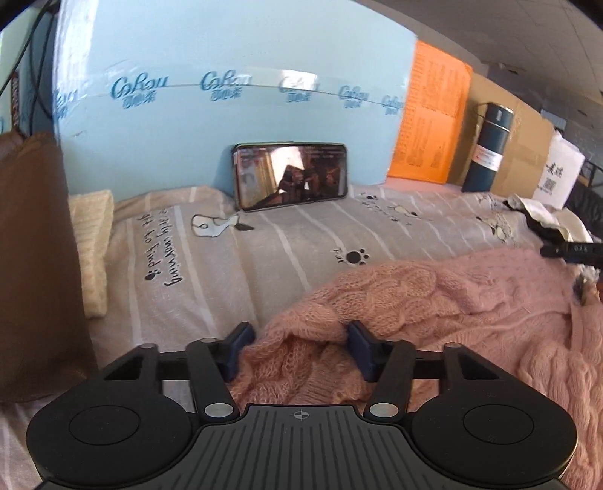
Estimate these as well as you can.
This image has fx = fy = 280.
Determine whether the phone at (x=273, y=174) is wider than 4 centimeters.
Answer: Yep.
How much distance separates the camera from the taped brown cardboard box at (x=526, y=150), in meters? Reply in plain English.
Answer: The range from the camera to the taped brown cardboard box at (x=526, y=150) is 0.553 meters.
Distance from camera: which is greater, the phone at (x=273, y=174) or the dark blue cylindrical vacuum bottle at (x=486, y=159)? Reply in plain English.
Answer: Between the dark blue cylindrical vacuum bottle at (x=486, y=159) and the phone at (x=273, y=174), the one that lies farther from the camera is the dark blue cylindrical vacuum bottle.
